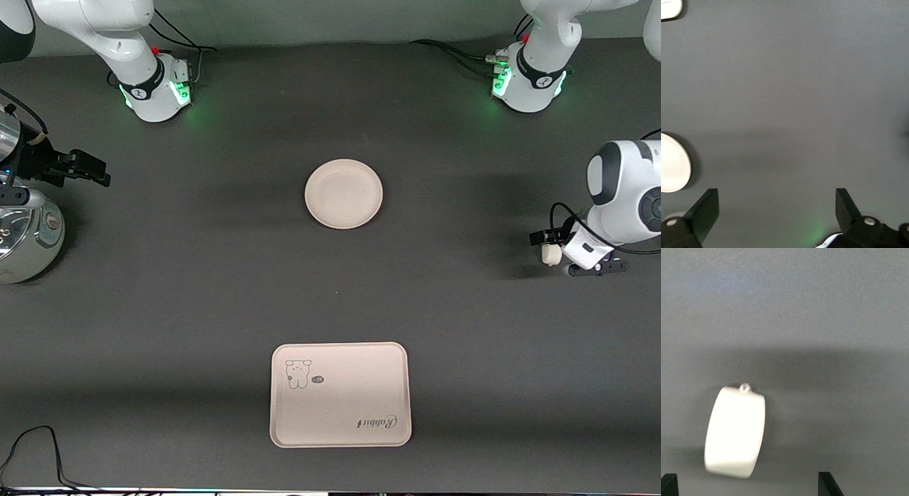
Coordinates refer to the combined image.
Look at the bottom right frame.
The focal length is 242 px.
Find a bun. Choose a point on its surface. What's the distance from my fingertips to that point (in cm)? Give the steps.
Where the fingertips would meet: at (749, 488), depth ≈ 16.4 cm
Bun: at (735, 432), depth ≈ 15.4 cm
Ahead = object depth − fingertip depth = 15.4 − 16.4 = -1.0 cm
Right of the fingertips ≈ -0.8 cm
Down from the fingertips ≈ -4.0 cm
Distance = √(ahead² + right² + down²) = √((-1.0)² + (-0.8)² + (-4.0)²) = 4.2 cm
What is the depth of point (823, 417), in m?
0.186
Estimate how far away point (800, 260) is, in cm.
14.7
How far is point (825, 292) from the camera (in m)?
0.154
